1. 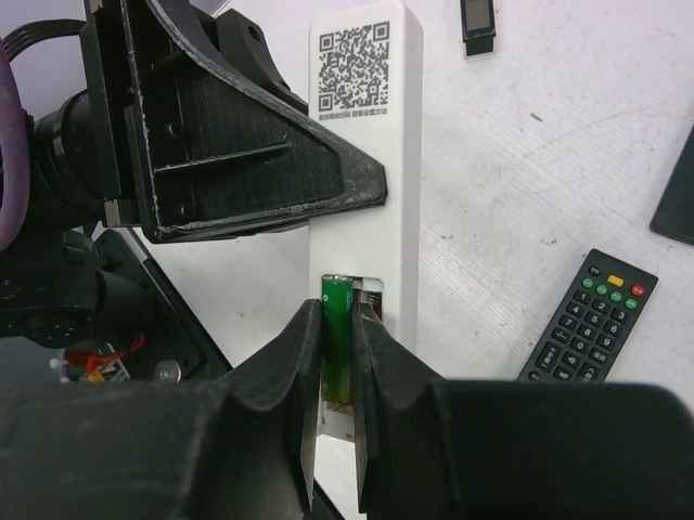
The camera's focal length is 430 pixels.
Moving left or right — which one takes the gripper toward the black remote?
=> right
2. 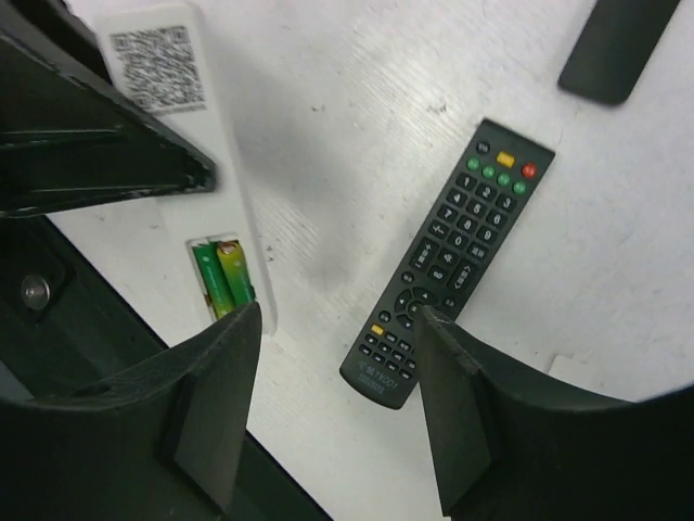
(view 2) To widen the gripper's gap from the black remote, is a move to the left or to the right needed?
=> left
